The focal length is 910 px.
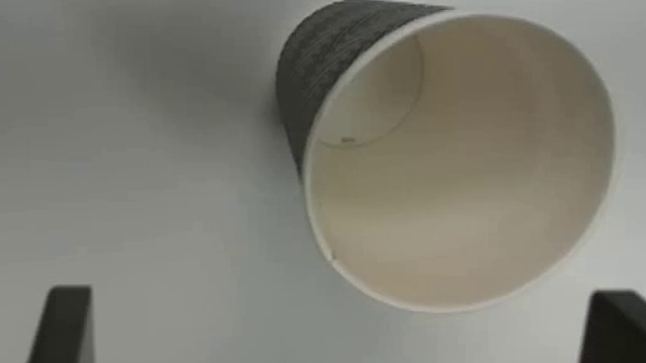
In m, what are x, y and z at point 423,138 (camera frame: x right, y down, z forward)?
(0.039, -0.017, 0.375)

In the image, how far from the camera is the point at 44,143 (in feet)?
1.200

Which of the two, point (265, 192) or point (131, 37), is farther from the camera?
point (265, 192)

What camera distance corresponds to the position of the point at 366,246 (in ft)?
0.984

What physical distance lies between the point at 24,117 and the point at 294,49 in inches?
4.47

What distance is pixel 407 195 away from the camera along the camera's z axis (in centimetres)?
34.5

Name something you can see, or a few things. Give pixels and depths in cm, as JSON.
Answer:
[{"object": "mug", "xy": [461, 169], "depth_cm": 34.0}]

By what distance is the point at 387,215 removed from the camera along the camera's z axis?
0.331 meters

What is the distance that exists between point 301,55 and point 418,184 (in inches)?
2.67

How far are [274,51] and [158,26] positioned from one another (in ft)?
0.159

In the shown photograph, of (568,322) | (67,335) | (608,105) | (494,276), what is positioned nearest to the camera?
(67,335)

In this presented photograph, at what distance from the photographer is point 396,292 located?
0.275 metres

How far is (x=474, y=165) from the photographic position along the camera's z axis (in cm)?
33.4

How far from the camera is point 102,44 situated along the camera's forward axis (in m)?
0.359

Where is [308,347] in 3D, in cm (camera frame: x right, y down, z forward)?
(-0.8, 7.6, 42.2)

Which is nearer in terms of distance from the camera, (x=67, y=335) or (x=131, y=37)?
(x=67, y=335)

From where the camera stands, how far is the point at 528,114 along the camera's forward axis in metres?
0.307

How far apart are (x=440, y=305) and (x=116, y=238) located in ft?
0.542
